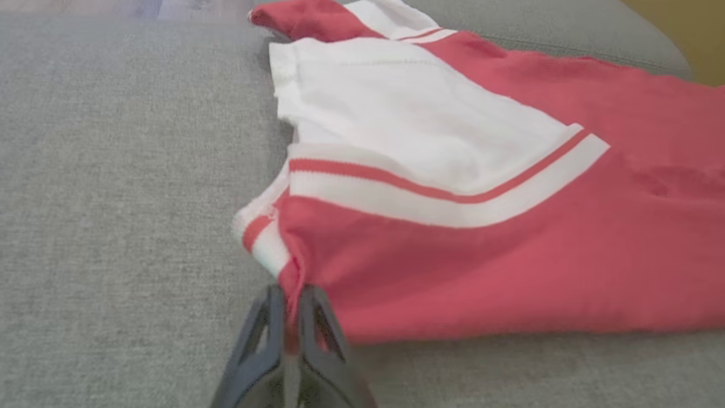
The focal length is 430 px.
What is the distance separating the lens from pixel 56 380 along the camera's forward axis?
0.089 meters

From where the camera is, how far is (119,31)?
244 millimetres

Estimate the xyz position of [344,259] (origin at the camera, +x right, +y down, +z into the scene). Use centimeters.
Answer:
(-0.5, 1.5, 11.4)

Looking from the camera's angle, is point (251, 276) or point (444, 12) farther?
point (444, 12)

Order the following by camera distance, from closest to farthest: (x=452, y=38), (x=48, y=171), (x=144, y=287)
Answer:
(x=144, y=287)
(x=48, y=171)
(x=452, y=38)

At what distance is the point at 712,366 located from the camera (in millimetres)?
152

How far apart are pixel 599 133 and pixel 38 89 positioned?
0.275 meters

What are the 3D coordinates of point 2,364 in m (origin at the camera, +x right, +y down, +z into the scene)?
(-0.090, 0.039, 0.088)

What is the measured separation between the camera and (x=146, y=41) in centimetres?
23.9

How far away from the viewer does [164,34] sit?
25.1cm

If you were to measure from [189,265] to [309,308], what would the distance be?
0.180 ft

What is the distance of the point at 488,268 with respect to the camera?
14.1cm

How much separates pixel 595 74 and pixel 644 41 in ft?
1.289

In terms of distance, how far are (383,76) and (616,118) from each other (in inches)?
5.89

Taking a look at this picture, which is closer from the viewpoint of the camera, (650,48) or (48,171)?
(48,171)

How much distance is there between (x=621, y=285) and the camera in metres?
0.154

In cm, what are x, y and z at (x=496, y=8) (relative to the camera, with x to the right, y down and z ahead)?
(15.3, -22.7, 56.2)

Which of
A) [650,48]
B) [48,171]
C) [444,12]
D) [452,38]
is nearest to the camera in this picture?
[48,171]

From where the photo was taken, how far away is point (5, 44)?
0.205m

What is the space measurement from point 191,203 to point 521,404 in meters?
0.122

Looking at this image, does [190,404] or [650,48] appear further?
[650,48]

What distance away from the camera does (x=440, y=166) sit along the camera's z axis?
0.159 metres

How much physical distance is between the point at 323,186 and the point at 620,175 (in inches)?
5.70
